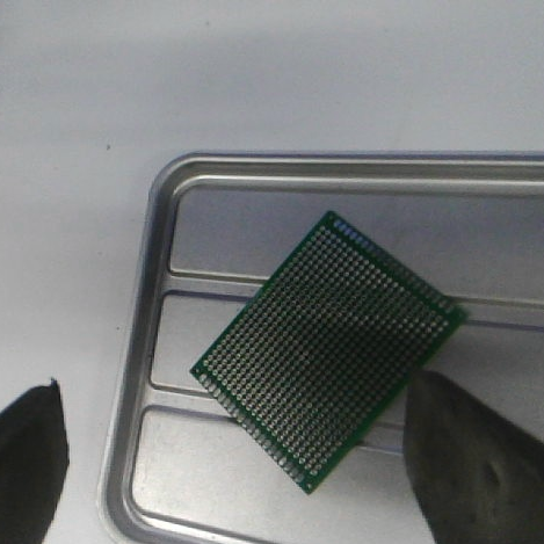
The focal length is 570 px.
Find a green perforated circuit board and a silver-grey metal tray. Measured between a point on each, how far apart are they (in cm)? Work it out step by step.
Green perforated circuit board: pixel (324, 347), depth ≈ 20.3 cm
Silver-grey metal tray: pixel (499, 232), depth ≈ 19.6 cm
Difference across the image ≈ 7.1 cm
Depth difference = 20.3 − 19.6 = 0.7 cm
Straight-line distance = √(difference across the image² + depth difference²) = √(7.1² + 0.7²) = 7.1 cm
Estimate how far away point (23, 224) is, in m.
0.259
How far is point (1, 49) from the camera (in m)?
0.287
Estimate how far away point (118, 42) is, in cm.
26.6
